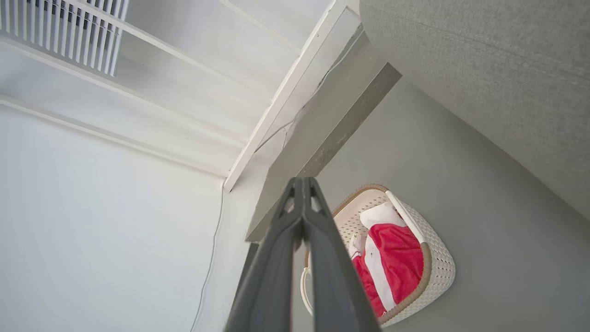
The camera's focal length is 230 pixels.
Is the point at (347, 24) more in the foreground than the basket at (438, 263)? Write 1 for yes and 0 for no.
0
How much distance separates the camera from the point at (490, 179)? Answer in centimetres.
38 cm
So how far is the point at (251, 182) from the point at (103, 146)? Answer in centimetres.
58 cm
Depth reading at the point at (493, 318)? Answer in centimetres.
32 cm
the depth at the point at (103, 146)? Answer in centimetres.
79 cm
